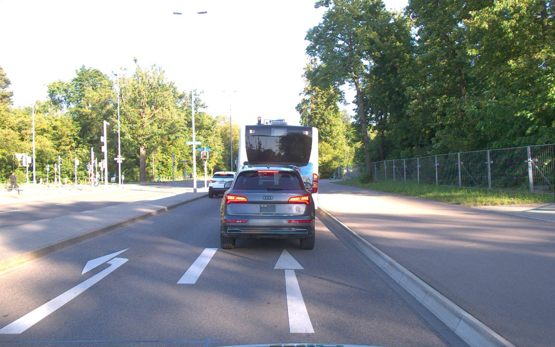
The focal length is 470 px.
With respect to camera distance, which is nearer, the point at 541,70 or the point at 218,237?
the point at 218,237

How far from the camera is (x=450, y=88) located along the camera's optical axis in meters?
30.5

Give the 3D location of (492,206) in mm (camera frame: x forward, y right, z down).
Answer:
(15634, 7045, 1128)

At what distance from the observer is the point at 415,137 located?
3718 centimetres

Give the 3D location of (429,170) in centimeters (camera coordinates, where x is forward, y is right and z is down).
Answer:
(3226, 1020, -4)

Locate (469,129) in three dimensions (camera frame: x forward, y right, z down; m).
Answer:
(26.18, 10.50, -2.19)

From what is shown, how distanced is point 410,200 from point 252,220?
12.6 meters

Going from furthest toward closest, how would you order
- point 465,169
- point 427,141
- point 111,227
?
point 427,141, point 465,169, point 111,227

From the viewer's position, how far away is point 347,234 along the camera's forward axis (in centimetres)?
1125

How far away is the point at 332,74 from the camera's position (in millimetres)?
39871

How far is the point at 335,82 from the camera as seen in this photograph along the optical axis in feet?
130

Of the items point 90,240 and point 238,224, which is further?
point 90,240

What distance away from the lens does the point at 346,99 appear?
46.4m

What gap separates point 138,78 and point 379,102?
140ft

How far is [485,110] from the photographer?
2300 cm

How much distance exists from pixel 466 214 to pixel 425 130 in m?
24.7

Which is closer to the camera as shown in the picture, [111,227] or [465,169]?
[111,227]

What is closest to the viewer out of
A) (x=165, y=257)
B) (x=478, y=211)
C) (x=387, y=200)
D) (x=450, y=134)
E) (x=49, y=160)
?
(x=165, y=257)

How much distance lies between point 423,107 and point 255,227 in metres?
25.9

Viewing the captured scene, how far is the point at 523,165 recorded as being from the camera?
21166 millimetres

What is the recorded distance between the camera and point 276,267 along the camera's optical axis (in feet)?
25.1

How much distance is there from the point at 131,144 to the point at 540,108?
70117 mm

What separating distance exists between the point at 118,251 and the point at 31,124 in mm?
77238
